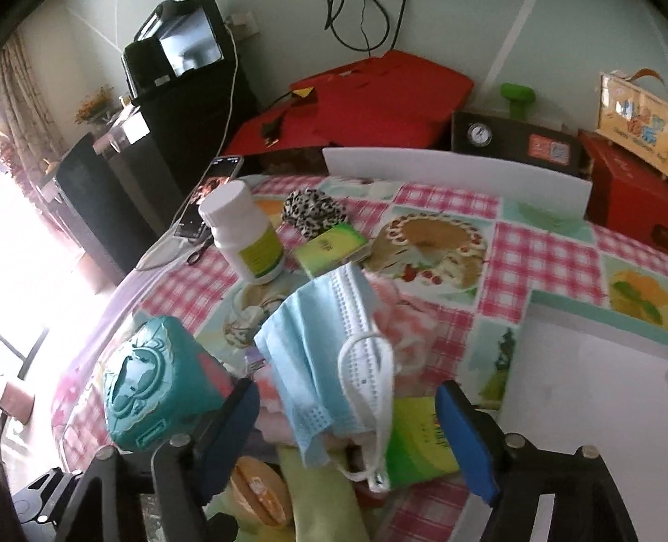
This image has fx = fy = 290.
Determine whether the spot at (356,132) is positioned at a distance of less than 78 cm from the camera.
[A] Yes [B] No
A
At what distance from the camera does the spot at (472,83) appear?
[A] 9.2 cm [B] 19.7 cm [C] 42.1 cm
C
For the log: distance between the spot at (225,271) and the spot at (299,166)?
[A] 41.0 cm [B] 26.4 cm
A
